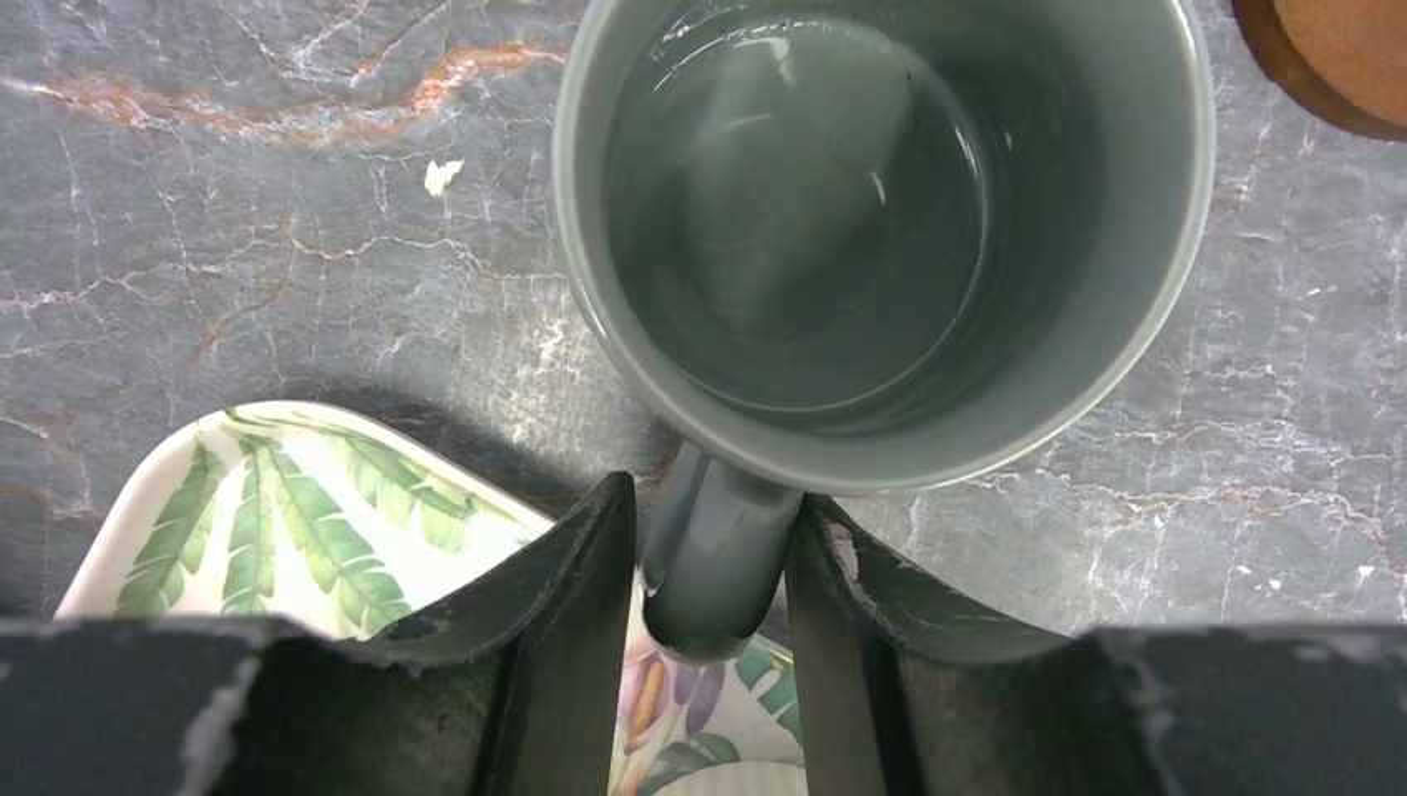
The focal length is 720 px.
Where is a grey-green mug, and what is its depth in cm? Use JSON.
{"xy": [886, 183], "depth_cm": 13.8}
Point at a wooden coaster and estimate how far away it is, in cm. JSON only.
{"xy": [1326, 45], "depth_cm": 17.1}
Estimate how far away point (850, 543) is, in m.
0.10
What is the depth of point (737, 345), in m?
0.14
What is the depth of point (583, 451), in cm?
18.5
